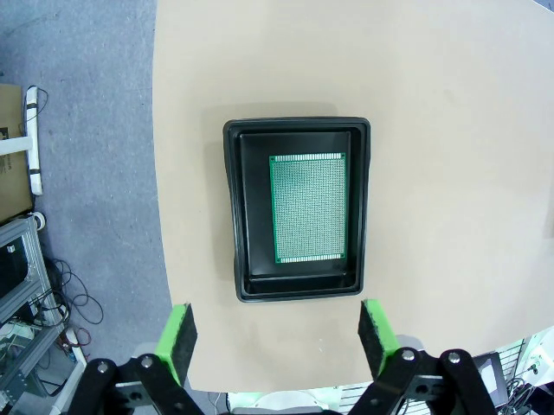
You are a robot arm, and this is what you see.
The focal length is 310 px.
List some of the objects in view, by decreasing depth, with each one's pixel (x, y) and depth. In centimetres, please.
- black cable: [60, 296]; 126.3 cm
- black cable: [63, 273]; 126.0 cm
- white tube: [31, 105]; 98.6 cm
- green perforated circuit board: [309, 190]; 32.4 cm
- black plastic tray: [248, 143]; 30.6 cm

